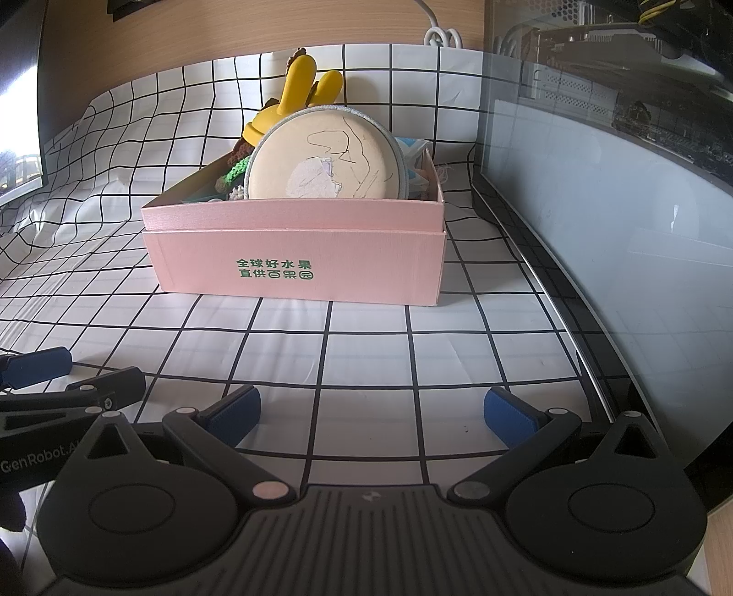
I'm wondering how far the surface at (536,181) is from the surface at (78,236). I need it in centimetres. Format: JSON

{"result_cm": 53.8}

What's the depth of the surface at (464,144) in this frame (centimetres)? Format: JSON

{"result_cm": 34.3}

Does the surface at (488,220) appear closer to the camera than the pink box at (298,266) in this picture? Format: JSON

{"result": false}

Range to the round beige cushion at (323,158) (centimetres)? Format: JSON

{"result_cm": 19.7}

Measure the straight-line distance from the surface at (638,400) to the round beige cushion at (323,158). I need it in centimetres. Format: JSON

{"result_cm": 21.7}

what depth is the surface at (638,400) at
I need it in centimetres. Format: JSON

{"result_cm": 11.2}

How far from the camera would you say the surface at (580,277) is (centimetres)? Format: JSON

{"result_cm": 17.4}

